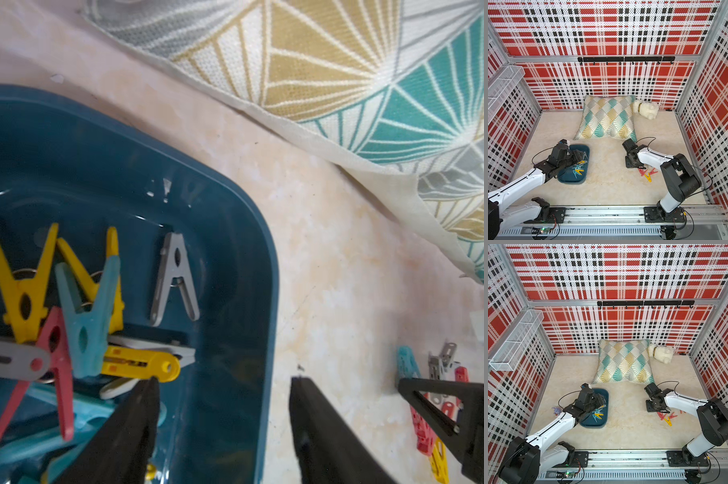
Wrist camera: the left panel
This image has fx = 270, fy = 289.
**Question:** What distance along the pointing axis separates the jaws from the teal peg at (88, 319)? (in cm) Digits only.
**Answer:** 4.1

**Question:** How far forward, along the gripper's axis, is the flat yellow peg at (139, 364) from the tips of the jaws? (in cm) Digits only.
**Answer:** 3.8

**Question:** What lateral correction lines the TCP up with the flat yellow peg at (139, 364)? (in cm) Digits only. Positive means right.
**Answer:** -4.4

